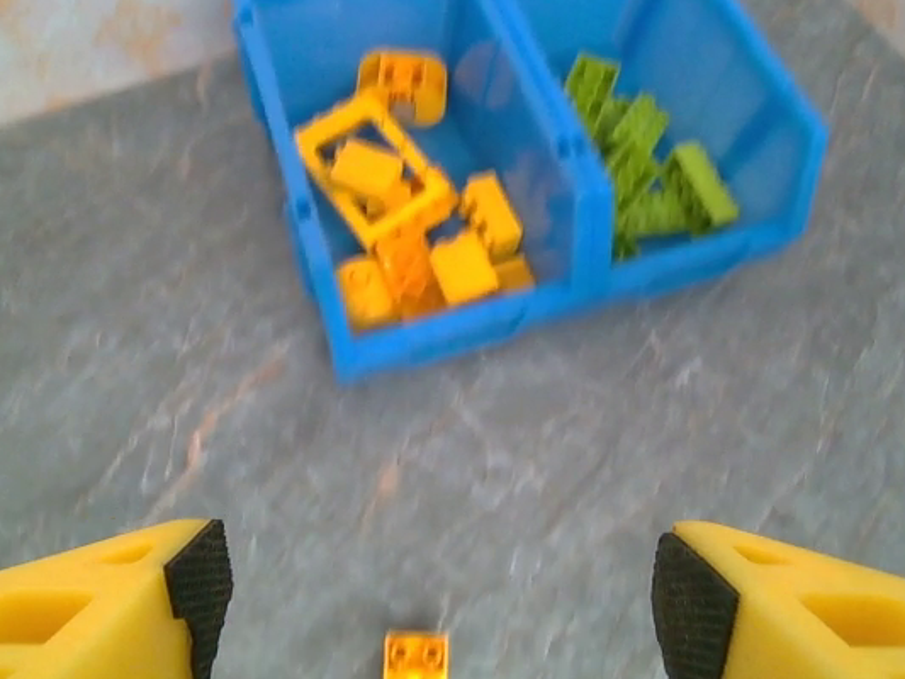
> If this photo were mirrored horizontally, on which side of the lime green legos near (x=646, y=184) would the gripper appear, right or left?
Right
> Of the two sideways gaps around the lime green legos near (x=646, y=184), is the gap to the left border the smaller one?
No
